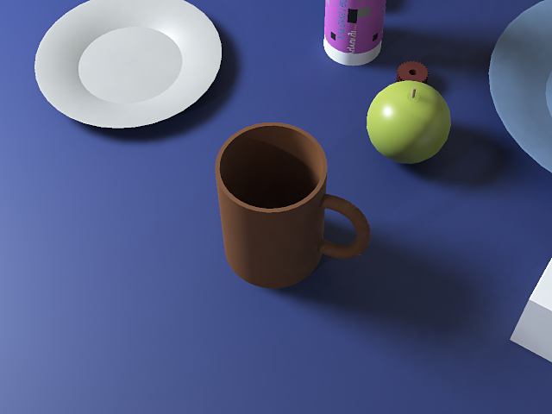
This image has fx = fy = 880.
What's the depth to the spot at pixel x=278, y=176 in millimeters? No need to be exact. 658 millimeters
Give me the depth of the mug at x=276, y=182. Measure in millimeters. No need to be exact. 665 millimeters
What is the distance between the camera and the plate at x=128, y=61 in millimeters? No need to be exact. 778 millimeters
